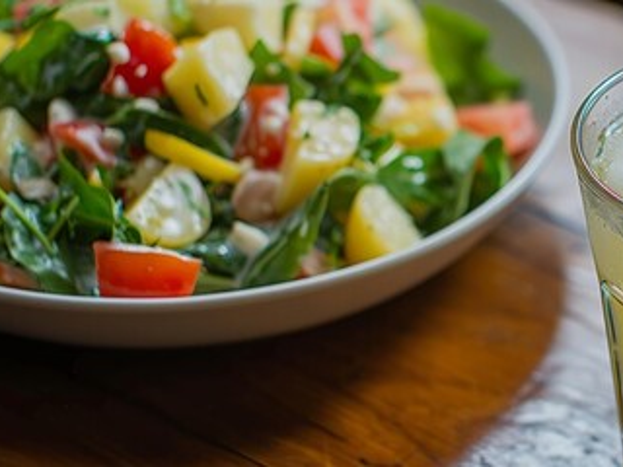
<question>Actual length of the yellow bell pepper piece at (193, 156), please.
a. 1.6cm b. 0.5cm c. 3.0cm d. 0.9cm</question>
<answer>c</answer>
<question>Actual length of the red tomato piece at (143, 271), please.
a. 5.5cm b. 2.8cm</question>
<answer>b</answer>
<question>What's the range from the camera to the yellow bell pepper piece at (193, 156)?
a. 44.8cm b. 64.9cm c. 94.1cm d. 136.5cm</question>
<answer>b</answer>
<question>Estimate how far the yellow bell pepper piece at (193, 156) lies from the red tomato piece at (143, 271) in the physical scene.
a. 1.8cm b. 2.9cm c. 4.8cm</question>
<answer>c</answer>
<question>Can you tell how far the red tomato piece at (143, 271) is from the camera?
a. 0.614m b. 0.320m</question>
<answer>a</answer>
